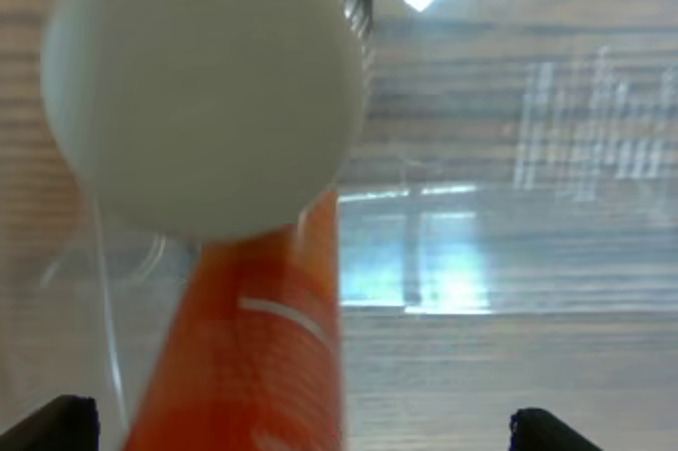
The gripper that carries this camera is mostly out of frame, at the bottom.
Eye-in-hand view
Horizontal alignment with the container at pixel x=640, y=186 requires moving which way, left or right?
Right
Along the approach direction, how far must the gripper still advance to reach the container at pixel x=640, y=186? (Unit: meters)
0.094 m
